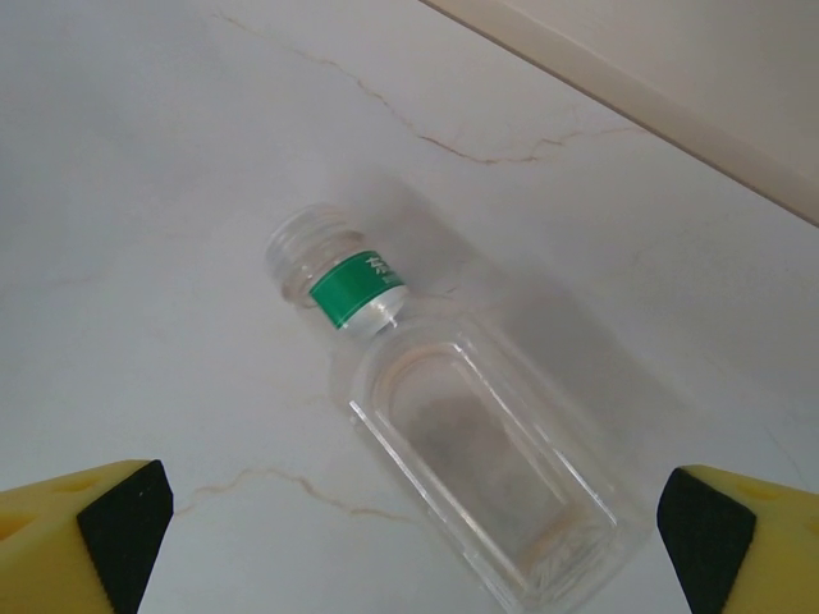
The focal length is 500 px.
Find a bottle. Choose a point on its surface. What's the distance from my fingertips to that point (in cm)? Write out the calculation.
Where the fingertips would meet: at (414, 486), depth ≈ 9.4 cm
Bottle: at (453, 409), depth ≈ 21.4 cm
Ahead = object depth - fingertip depth = 21.4 - 9.4 = 12.0 cm
Right of the fingertips ≈ 1.8 cm
Down from the fingertips ≈ 1.0 cm
Straight-line distance = sqrt(ahead^2 + right^2 + down^2) = sqrt(12.0^2 + 1.8^2 + 1.0^2) = 12.2 cm
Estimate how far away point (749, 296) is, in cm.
22.0
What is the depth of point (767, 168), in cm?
22.5
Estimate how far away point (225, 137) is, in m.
0.26
